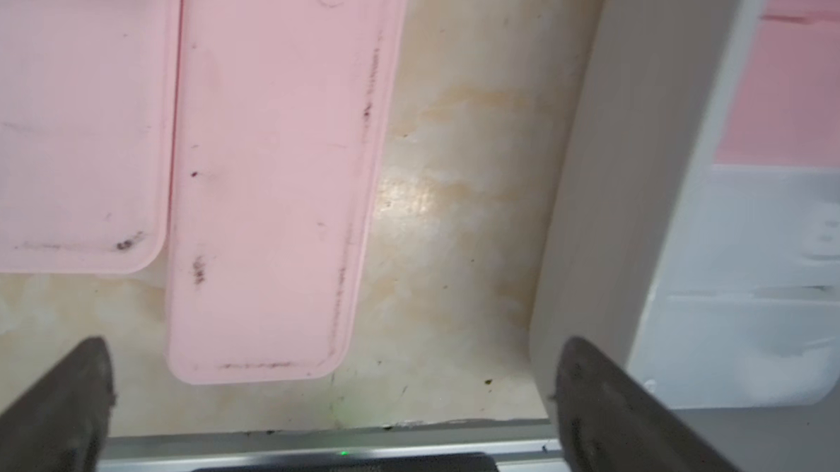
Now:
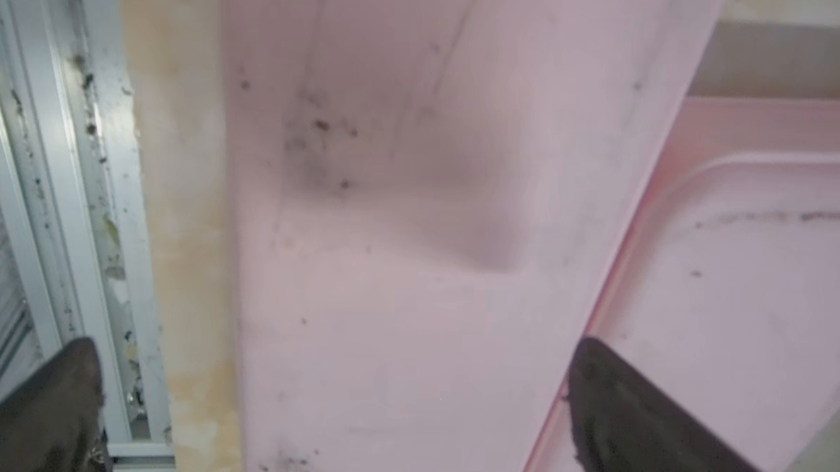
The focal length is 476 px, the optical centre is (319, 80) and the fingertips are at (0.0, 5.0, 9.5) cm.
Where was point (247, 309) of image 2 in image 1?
out of view
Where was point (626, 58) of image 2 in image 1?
out of view
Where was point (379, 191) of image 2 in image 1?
out of view
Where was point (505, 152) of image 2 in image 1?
out of view
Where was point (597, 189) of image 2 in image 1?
out of view
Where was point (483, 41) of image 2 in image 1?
out of view
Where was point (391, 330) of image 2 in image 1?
[24, 15]
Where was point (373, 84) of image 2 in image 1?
out of view
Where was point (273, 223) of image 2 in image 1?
out of view
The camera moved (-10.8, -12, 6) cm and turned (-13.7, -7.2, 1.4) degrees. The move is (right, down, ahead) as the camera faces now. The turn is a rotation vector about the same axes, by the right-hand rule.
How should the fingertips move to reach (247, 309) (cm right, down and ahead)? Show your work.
In image 1: out of view, so can't triangulate
Estimated depth ~ 11.7 cm
Right of the camera ~ -1.8 cm
Down from the camera ~ 5.3 cm
Offset = (right, down, depth) - fingertips = (-1.8, 5.3, 11.7) - (0.0, 5.0, 9.5) = (-1.8, 0.3, 2.2) cm
Between the fingers? no
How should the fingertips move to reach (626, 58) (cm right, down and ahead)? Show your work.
In image 1: out of view, so can't triangulate
Estimated depth ~ 9.0 cm
Right of the camera = (x - centre x) * depth / focal length = (626 - 319) * 9.0 / 476 = 5.8 cm
Down from the camera = (y - centre y) * depth / focal length = (58 - 80) * 9.0 / 476 = -0.4 cm
Offset = (right, down, depth) - fingertips = (5.8, -0.4, 9.0) - (0.0, 5.0, 9.5) = (5.8, -5.4, -0.5) cm
Between the fingers? no
